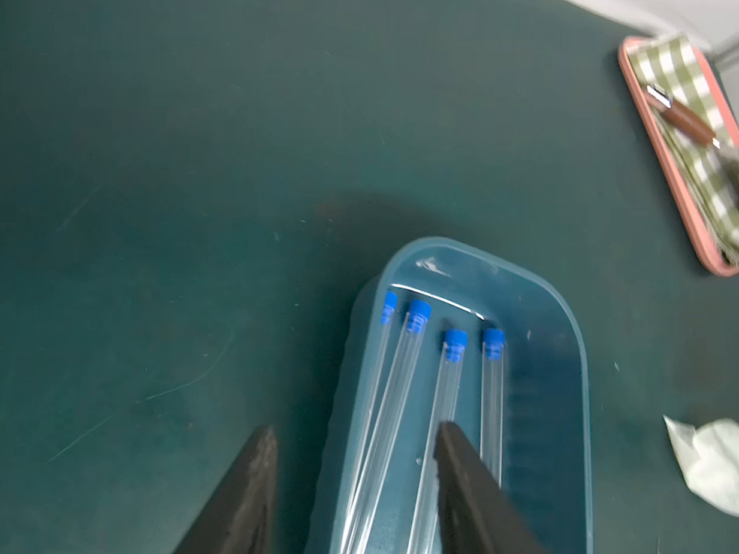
Q: Calculate the gripper-frame translation, excluding approach, that aligns the gripper with the test tube at (x=359, y=523). Answer in mm.
A: 2 right and 173 down
Q: From where this photo was taken, how far away is the test tube at (x=359, y=523), in mm? Leave out the unit.
A: 243
Q: Relative to the gripper, how far over to the left or right is the blue cap at (x=455, y=338), in mm?
A: 73 right
Q: The blue cap at (x=455, y=338): how far in front of the fingers, along the direction the hand points, in mm? Leave out the unit.
A: 167
